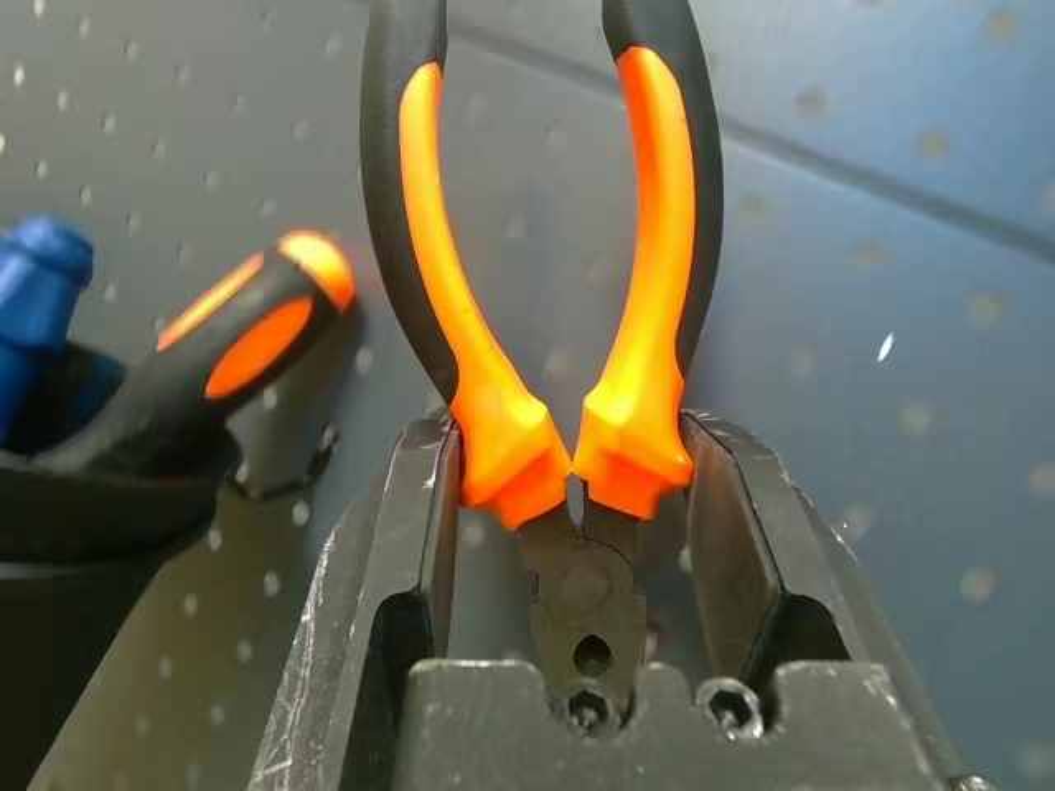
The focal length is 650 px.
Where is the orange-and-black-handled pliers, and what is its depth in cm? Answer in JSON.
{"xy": [587, 613], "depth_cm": 13.2}
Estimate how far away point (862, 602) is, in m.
0.085
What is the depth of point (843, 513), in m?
0.133
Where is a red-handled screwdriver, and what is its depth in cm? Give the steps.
Location: (261, 317)
Opposite edges: (164, 330), (234, 409)
Size in the image = √((234 - 164)² + (409 - 330)²) = 106 px
Actual size ≈ 2.4 cm
Depth = focal length × actual size / size in the image = 650 × 2.4 / 106 = 14.7 cm
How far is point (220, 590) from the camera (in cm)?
20.0
